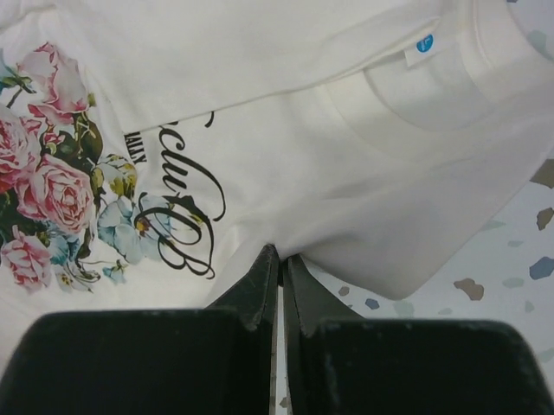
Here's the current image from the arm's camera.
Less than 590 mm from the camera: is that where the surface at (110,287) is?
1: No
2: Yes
2
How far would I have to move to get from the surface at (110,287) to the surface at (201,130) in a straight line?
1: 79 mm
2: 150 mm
2
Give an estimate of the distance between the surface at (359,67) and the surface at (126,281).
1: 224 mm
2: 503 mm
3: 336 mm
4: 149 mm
1
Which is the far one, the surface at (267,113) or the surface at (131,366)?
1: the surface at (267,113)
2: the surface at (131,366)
1
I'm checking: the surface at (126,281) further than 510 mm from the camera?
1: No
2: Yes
1
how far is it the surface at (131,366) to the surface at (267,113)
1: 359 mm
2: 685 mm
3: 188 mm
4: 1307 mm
3
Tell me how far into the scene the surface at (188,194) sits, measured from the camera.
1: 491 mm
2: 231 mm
2
